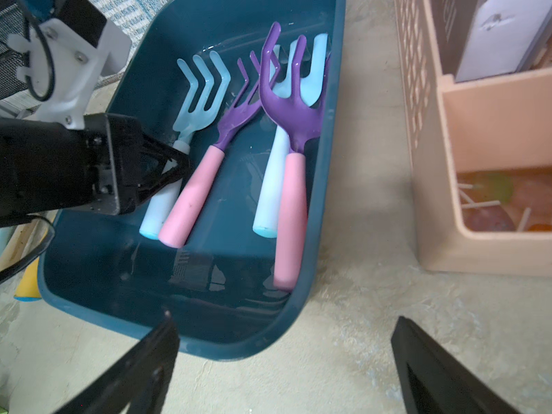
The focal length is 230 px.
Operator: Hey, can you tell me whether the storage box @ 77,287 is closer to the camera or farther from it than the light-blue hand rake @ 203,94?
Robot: Closer.
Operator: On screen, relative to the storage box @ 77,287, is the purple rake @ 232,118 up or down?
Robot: Up.
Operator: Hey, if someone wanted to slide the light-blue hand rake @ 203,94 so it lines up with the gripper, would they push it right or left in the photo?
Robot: Right.
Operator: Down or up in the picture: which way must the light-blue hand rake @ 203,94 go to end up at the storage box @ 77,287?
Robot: Down.
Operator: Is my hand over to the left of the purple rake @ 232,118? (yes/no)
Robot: No.
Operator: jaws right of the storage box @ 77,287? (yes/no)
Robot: Yes.
